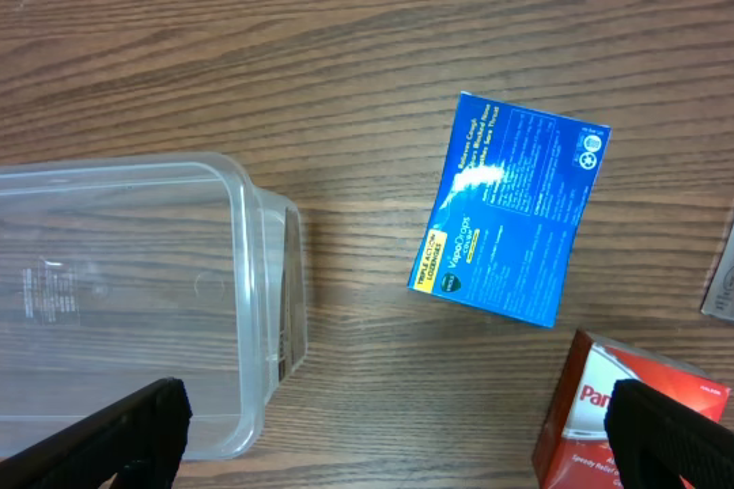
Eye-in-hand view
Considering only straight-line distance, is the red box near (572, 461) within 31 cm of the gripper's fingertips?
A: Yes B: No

A

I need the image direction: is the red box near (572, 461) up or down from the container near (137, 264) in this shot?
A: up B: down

B

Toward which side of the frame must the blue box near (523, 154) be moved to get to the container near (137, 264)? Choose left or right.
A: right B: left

B

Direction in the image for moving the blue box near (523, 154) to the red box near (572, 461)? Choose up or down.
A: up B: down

B

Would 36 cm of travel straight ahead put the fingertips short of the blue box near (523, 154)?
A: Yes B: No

B

